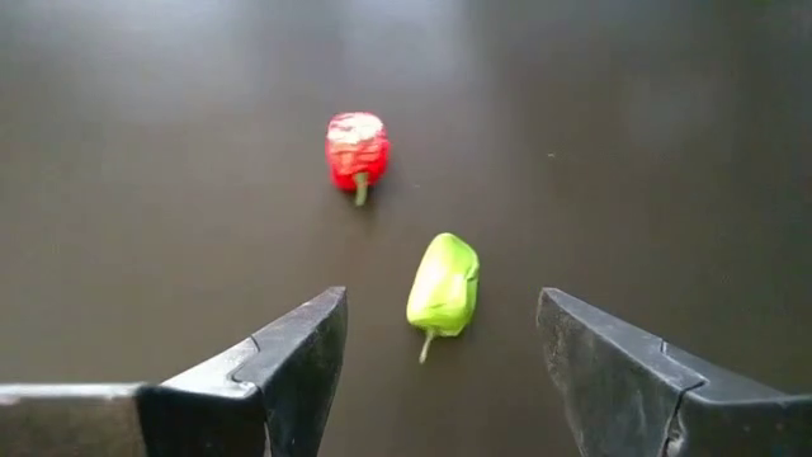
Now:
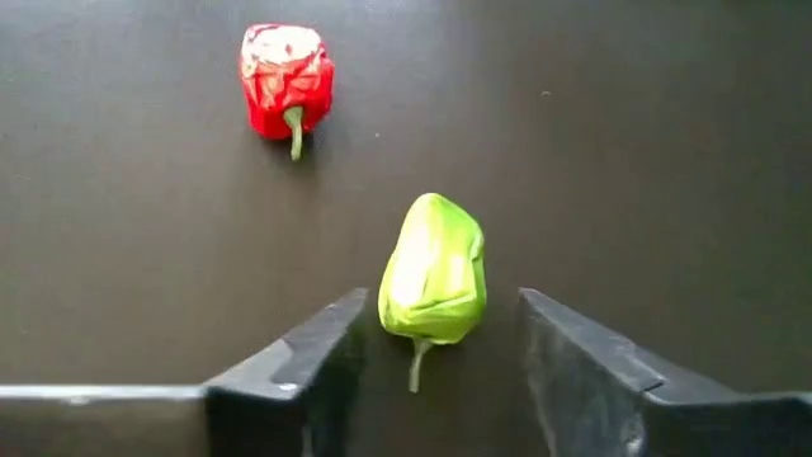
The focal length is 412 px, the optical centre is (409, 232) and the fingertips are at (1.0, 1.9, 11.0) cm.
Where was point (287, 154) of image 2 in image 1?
[354, 202]
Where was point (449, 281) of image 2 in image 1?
[450, 292]
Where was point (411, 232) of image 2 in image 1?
[429, 259]
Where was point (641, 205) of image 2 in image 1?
[629, 242]
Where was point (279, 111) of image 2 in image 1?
[351, 175]
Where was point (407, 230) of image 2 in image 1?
[427, 258]
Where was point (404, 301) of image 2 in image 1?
[416, 305]
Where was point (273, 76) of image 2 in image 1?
[349, 153]
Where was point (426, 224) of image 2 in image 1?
[440, 254]
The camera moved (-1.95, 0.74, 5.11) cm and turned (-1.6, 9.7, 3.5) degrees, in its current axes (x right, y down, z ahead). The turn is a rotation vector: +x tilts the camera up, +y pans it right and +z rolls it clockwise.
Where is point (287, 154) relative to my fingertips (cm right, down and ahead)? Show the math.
Match in image 1: (354, 202)
Lens distortion: small
With the camera's turn undone = (354, 202) rotated by (1.6, -9.7, -3.5) degrees = (278, 195)
Disparity in y = 195 - 154 = 41 px
Pixels from centre = 195 - 232 = -37 px
Depth = (focal length * move down - pixels from centre * move ahead) / disparity = (412 * 0.74 - (-37) * 5.11) / 41 = (304.88 - (-189.07)) / 41 = 493.95 / 41 = 12.0 cm
Right of the camera = (x - centre x) * depth / focal length = (287 - 409) * 12.0 / 412 = -3.6 cm
Down from the camera = (y - centre y) * depth / focal length = (154 - 232) * 12.0 / 412 = -2.3 cm
From the fingertips = (right, down, depth) - fingertips = (-3.6, -2.3, 12.0) - (1.0, 1.9, 11.0) = (-4.6, -4.2, 1.0) cm
Would the fingertips close on that exact spot? no
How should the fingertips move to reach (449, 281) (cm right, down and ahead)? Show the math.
Match in image 1: (450, 292)
Lens distortion: small
With the camera's turn undone = (450, 292) rotated by (1.6, -9.7, -3.5) degrees = (383, 280)
Disparity in x = 383 - 449 = -66 px
Pixels from centre = 383 - 409 = -26 px
Depth = (focal length * move right - pixels from centre * move ahead) / disparity = (412 * (-1.95) - (-26) * 5.11) / (-66) = (-803.4 - (-132.86)) / (-66) = -670.54 / (-66) = 10.2 cm
Right of the camera = (x - centre x) * depth / focal length = (449 - 409) * 10.2 / 412 = 1.0 cm
Down from the camera = (y - centre y) * depth / focal length = (281 - 232) * 10.2 / 412 = 1.2 cm
From the fingertips = (right, down, depth) - fingertips = (1.0, 1.2, 10.2) - (1.0, 1.9, 11.0) = (0.0, -0.7, -0.8) cm
Would the fingertips close on that exact spot? yes
